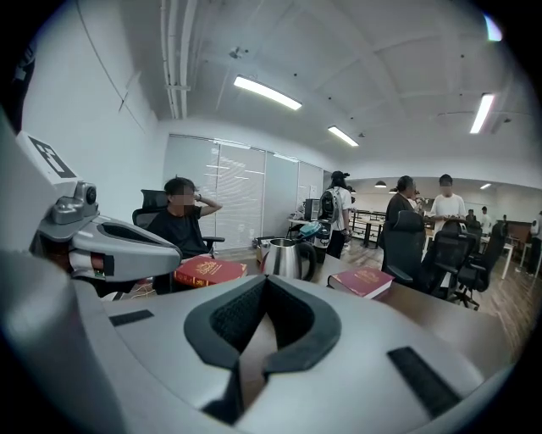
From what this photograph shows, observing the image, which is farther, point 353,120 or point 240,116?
point 353,120

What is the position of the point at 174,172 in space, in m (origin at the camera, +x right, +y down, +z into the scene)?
(-1.844, -0.806, 2.094)

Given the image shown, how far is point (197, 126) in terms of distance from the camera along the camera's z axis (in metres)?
2.159

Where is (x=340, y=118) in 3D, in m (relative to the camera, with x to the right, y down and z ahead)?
(1.925, -2.588, 2.718)

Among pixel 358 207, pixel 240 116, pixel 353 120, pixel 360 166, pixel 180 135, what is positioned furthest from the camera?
pixel 358 207

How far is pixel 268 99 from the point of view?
2345mm

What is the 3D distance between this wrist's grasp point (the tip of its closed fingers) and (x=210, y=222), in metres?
2.716

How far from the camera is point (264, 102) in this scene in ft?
8.070

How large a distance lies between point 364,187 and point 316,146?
7.974ft

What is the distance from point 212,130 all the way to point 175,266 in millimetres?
3088

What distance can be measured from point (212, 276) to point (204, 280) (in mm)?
36

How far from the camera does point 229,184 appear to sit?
2.657 metres

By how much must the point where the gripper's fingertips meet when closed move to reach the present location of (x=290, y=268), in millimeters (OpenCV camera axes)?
(79, 125, 290)

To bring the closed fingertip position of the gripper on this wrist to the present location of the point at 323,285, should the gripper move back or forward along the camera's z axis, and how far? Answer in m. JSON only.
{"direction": "forward", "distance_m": 0.384}

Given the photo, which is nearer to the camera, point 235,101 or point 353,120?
point 235,101

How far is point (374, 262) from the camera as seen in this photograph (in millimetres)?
2182

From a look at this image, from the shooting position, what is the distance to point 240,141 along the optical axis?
2.646 m

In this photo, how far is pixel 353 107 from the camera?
7.827 feet

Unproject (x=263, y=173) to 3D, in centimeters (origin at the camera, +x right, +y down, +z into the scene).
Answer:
(-12.3, -98.7, 302.5)

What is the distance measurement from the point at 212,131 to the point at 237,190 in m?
1.395

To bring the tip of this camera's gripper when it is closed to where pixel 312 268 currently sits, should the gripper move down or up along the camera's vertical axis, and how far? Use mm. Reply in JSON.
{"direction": "down", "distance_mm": 153}

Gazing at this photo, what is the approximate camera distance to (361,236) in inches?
152.91

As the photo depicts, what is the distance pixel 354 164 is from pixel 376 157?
32.97 inches

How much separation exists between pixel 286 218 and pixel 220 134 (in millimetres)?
2614

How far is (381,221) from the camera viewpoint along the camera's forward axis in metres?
3.078

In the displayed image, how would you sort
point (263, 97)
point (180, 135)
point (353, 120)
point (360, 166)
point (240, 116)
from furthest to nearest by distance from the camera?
point (360, 166)
point (353, 120)
point (240, 116)
point (263, 97)
point (180, 135)

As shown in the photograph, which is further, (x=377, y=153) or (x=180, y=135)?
(x=377, y=153)
